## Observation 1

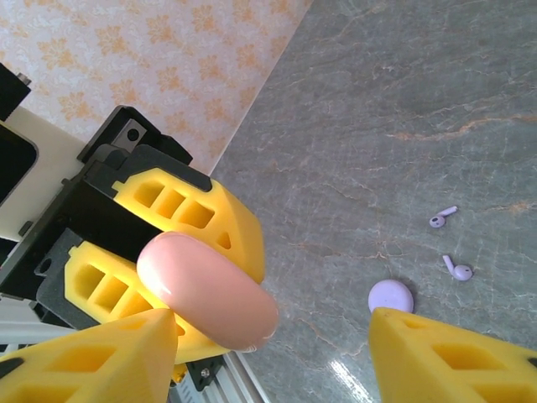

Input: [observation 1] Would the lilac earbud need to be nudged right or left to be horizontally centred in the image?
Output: left
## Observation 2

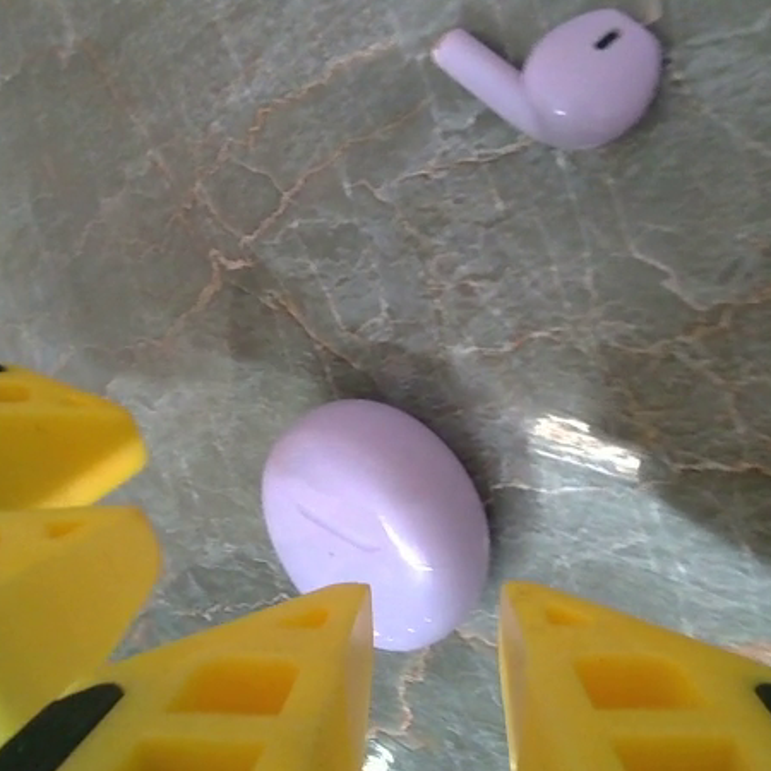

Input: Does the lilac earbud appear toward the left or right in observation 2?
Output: right
